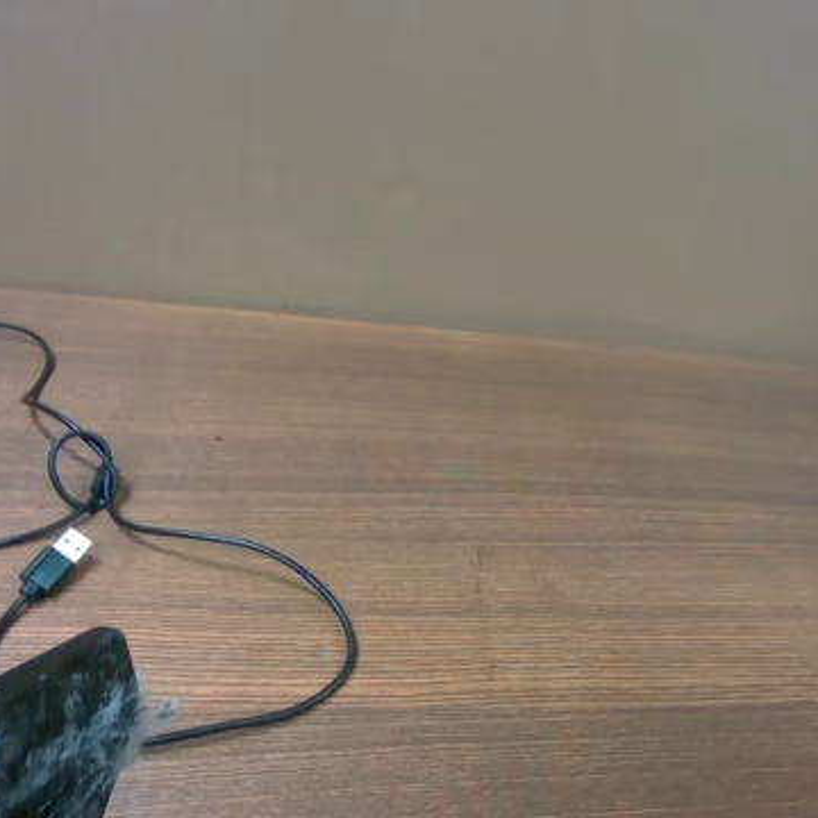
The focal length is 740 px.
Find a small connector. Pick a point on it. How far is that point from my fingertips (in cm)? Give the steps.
Where the fingertips would meet: pixel (491, 672), depth: about 9.5 cm
Small connector: pixel (46, 576), depth: about 31.2 cm
Forward = object depth - fingertip depth = 31.2 - 9.5 = 21.7 cm
Right of the fingertips: about -19.2 cm
Down from the fingertips: about 3.7 cm
Distance = sqrt(forward^2 + right^2 + down^2) = sqrt(21.7^2 + (-19.2)^2 + 3.7^2) = 29.2 cm
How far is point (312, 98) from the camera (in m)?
0.535
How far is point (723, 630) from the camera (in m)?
0.364
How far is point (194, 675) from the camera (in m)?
0.290
